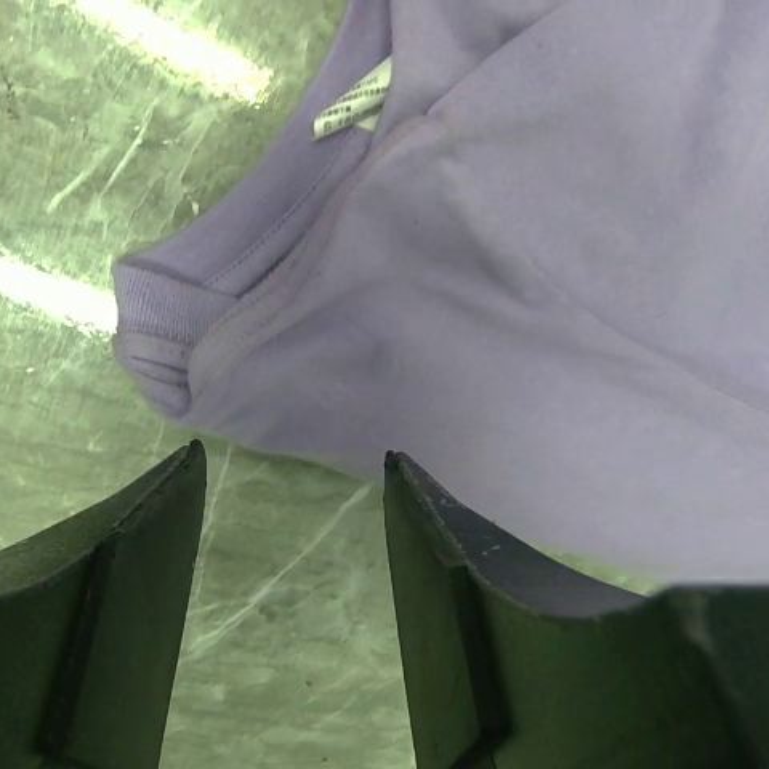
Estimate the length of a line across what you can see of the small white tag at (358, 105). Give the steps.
Physical span ≈ 1.2 cm
Edge pixels: (347, 92), (375, 126)
Span in the image = sqrt((375 - 347)^2 + (126 - 92)^2) = 44 px
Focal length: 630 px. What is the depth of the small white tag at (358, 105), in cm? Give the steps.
Distance from the camera = focal length * physical span / span in the image = 630 * 1.2 / 44 = 17.2 cm
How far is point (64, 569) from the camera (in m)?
0.077
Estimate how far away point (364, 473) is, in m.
0.208
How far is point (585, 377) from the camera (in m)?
0.200
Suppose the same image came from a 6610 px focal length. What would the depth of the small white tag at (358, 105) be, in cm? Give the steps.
Distance from the camera = focal length * physical span / span in the image = 6610 * 1.2 / 44 = 180.3 cm
